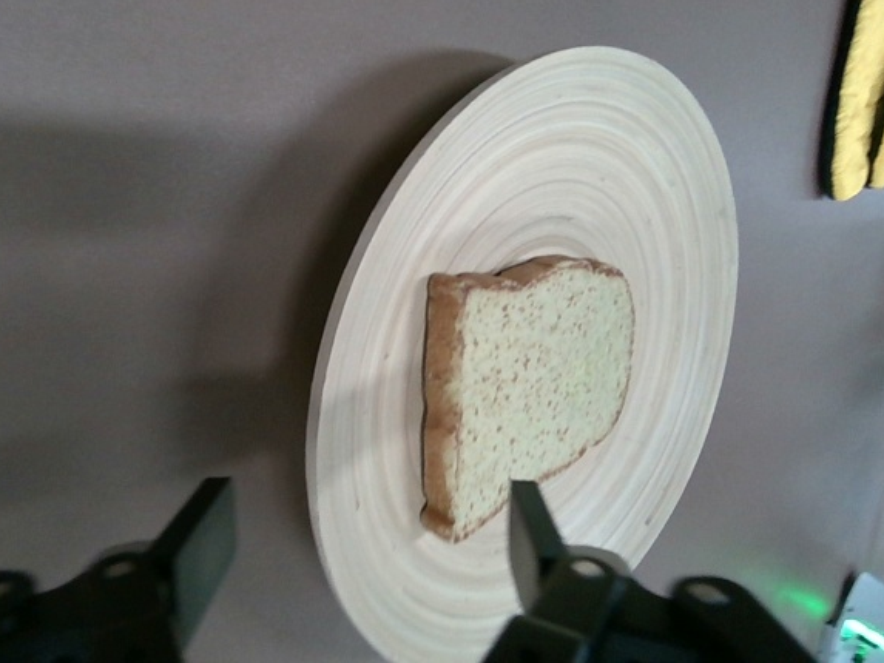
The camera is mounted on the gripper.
Tell me which is closer to the gripper: the plate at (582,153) or the bread. Use a full sentence.
Out of the plate and the bread, the TCP is closer to the bread.

